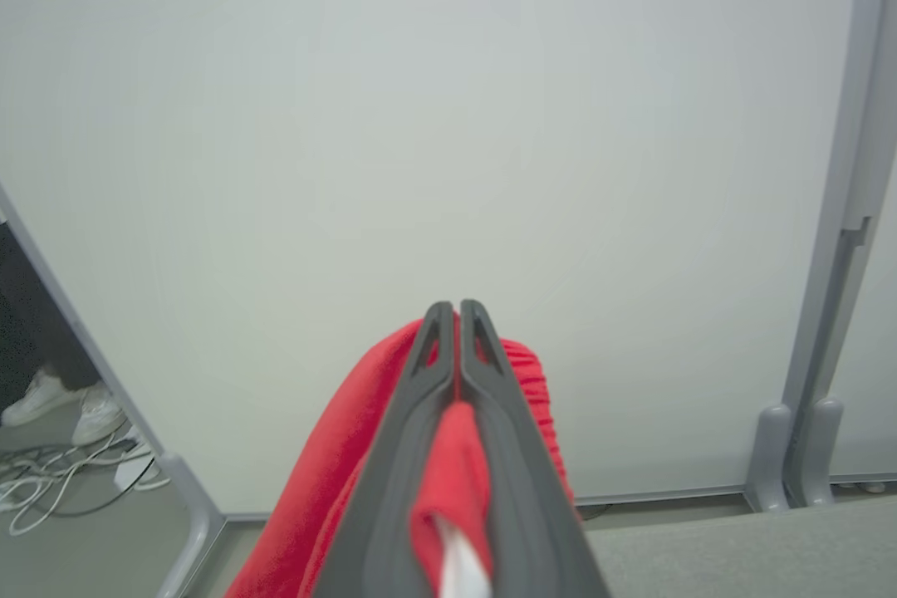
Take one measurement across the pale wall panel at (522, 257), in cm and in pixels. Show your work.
Actual size ≈ 97.0 cm
Edges: (43, 257), (810, 257)
Apparent size = 810 - 43 = 767 px
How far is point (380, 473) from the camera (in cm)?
6.2
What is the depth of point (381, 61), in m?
0.399
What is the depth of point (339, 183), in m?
0.455
